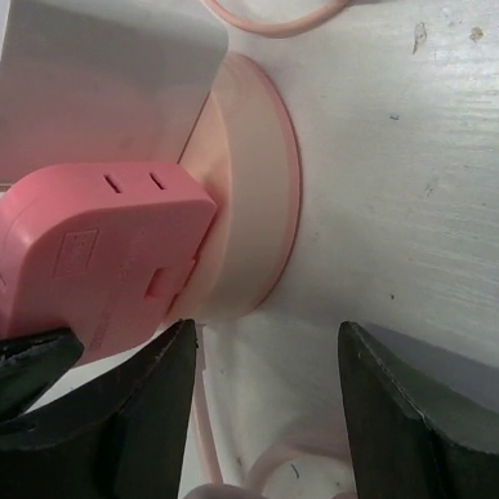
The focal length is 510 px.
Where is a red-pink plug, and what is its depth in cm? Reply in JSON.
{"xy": [96, 243], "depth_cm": 11.9}
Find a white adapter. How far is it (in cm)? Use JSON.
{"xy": [89, 62], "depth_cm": 11.5}
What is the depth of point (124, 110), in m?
0.129
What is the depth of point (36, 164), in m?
0.127
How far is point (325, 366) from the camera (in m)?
0.161
